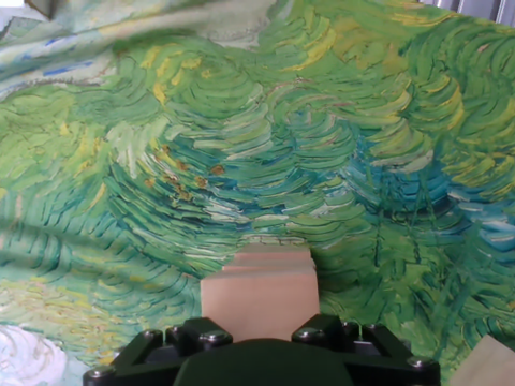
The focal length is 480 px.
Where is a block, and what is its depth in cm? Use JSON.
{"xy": [261, 301], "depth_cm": 22.6}
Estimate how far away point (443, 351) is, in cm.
45.7
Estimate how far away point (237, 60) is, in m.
0.485
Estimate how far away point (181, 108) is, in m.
0.484
